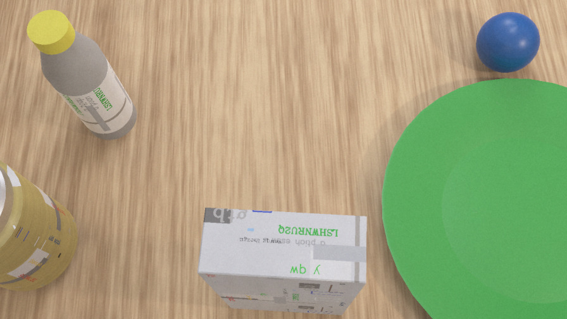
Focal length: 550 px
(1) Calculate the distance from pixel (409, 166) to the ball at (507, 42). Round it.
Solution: 14 cm
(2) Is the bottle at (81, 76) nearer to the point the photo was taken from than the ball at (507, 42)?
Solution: Yes
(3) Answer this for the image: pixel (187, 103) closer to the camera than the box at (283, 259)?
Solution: No
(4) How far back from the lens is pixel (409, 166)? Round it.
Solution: 49 cm
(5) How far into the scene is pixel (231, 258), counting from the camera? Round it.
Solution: 31 cm
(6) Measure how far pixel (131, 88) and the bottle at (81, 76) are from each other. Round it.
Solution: 12 cm
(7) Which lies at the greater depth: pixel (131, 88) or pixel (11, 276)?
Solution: Pixel (131, 88)
